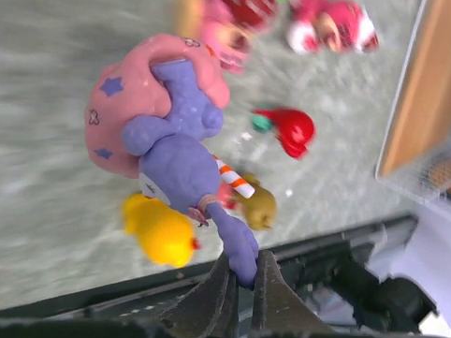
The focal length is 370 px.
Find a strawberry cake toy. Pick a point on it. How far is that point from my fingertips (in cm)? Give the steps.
Where the fingertips would meet: at (251, 254), depth ≈ 14.9 cm
Strawberry cake toy: at (335, 23), depth ≈ 25.1 cm
Forward = object depth − fingertip depth = 25.1 − 14.9 = 10.2 cm
Right of the fingertips ≈ 5.4 cm
Down from the fingertips ≈ -14.7 cm
Total distance = √(forward² + right² + down²) = √(10.2² + 5.4² + (-14.7)²) = 18.7 cm
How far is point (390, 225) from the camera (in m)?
0.695
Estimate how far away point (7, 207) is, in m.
0.213
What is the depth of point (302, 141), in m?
0.288
